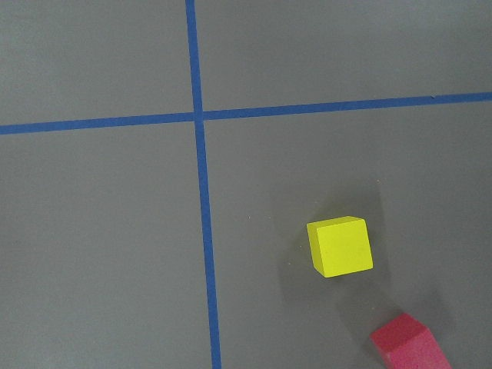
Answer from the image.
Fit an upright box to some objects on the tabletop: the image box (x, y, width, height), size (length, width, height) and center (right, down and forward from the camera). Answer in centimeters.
1. yellow cube: [307, 216, 66, 62], [5.4, 5.3, 5.1], [9.4, 6.1, 37.5] cm

